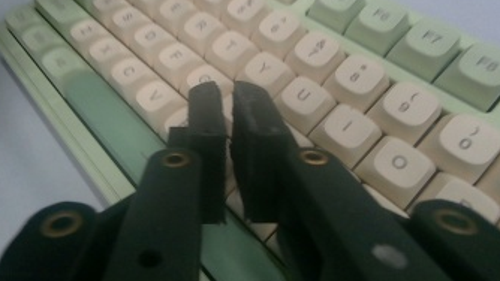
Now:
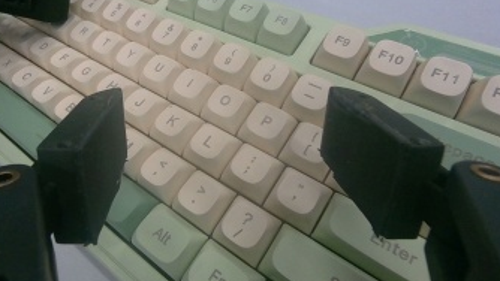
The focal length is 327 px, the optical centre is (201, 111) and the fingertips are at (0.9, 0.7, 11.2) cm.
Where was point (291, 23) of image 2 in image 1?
out of view
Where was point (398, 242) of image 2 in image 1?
out of view
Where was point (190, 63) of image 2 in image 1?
[346, 97]
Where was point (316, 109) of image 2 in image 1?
out of view
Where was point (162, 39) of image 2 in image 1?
[309, 57]
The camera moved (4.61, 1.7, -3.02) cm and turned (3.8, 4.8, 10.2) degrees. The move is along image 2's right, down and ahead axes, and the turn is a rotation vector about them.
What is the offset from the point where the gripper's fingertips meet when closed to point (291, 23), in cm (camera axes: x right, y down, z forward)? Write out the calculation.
In image 1: out of view, so can't triangulate
Depth by eye: about 14.4 cm
Right of the camera = (x - centre x) * depth / focal length = (291 - 201) * 14.4 / 327 = 4.0 cm
Down from the camera = (y - centre y) * depth / focal length = (23 - 111) * 14.4 / 327 = -3.9 cm
From the fingertips = (right, down, depth) - fingertips = (4.0, -3.9, 14.4) - (0.9, 0.7, 11.2) = (3.1, -4.6, 3.2) cm
Would closing now pinch that exact spot? no
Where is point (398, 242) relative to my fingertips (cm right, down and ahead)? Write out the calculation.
In image 1: out of view, so can't triangulate
Depth by eye: about 9.7 cm
Right of the camera = (x - centre x) * depth / focal length = (398 - 201) * 9.7 / 327 = 5.8 cm
Down from the camera = (y - centre y) * depth / focal length = (242 - 111) * 9.7 / 327 = 3.9 cm
From the fingertips = (right, down, depth) - fingertips = (5.8, 3.9, 9.7) - (0.9, 0.7, 11.2) = (4.9, 3.2, -1.5) cm
Would closing now pinch that exact spot? no
